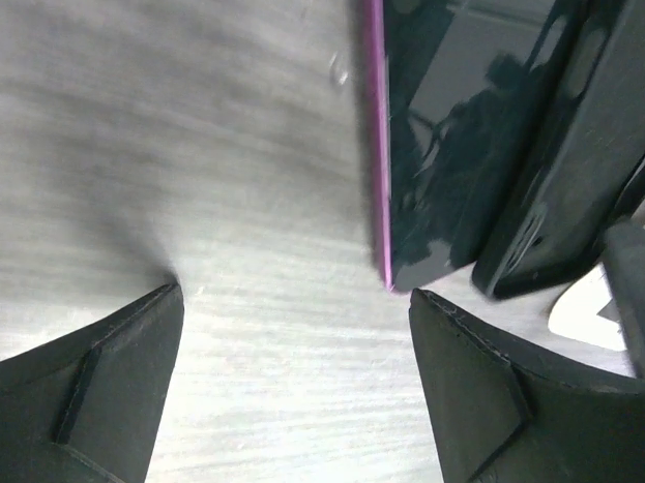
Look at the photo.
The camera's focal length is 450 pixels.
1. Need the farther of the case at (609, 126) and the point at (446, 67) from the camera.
case at (609, 126)
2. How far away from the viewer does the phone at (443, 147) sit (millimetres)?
145
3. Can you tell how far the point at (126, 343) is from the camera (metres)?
0.100
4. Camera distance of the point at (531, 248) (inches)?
7.5
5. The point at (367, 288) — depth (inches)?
7.3
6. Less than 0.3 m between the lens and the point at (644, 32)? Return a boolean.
True
